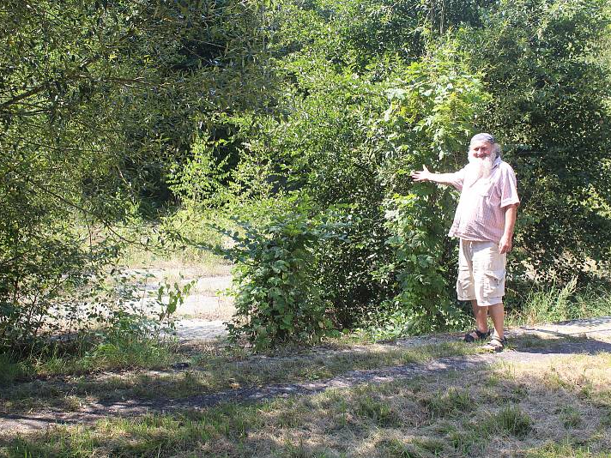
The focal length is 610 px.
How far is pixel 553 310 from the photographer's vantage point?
7.43 metres

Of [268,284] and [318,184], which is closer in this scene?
[268,284]

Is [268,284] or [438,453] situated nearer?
[438,453]

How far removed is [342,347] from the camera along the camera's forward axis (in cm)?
582

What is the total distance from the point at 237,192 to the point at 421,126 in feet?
27.2

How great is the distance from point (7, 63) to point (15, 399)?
97.9 inches

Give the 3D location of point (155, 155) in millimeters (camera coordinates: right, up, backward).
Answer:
(-1399, 686, -5635)

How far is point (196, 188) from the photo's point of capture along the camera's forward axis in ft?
51.0

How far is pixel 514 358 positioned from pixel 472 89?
10.8 feet

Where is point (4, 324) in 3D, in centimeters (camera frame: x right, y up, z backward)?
(-276, -88, -551)

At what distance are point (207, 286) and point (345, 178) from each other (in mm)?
4217

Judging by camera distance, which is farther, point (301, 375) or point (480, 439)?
point (301, 375)

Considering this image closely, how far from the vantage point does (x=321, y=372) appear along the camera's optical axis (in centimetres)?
492

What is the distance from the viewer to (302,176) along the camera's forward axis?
9.12m

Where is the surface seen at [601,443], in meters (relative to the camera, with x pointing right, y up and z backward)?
(1.72, -1.25, -3.53)

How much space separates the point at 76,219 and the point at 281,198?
4.08 meters

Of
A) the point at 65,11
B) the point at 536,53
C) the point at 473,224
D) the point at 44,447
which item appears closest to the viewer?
the point at 44,447

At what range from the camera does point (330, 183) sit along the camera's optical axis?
8615 millimetres

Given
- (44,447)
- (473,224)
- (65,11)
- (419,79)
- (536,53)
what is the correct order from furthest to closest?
(536,53)
(419,79)
(473,224)
(65,11)
(44,447)

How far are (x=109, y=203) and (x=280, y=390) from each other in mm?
2233

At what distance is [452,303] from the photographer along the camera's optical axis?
7359mm

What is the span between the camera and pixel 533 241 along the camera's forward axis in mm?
8856

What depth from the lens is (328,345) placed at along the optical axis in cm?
597
